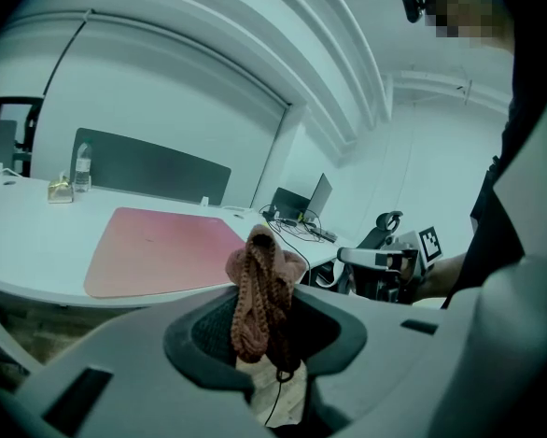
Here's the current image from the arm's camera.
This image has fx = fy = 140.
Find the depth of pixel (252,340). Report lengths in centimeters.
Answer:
From the viewpoint of this photo, pixel (252,340) is 7.8 centimeters away.
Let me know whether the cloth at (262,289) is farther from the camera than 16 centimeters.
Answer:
no
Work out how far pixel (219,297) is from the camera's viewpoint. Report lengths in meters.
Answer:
From the lens, pixel (219,297) is about 0.081 meters away.
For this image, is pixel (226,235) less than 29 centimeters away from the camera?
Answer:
no
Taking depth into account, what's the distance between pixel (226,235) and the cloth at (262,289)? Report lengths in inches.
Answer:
The 3D distance between pixel (226,235) and the cloth at (262,289) comes to 17.7 inches.
